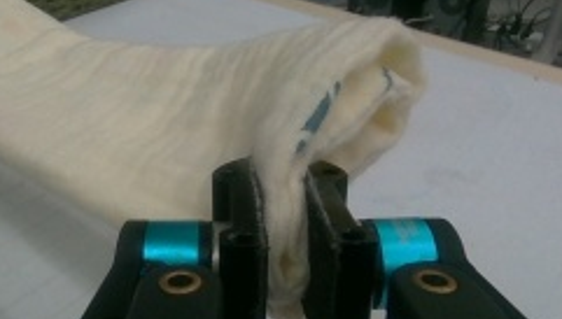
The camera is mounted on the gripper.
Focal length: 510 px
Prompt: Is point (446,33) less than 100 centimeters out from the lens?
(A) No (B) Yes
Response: (A) No

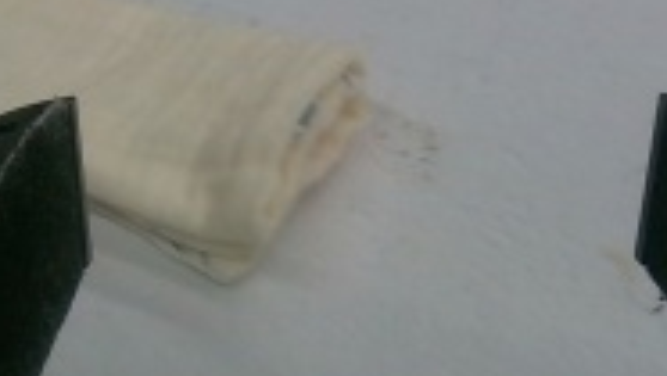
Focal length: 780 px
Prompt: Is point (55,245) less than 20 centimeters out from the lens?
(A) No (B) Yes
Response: (B) Yes

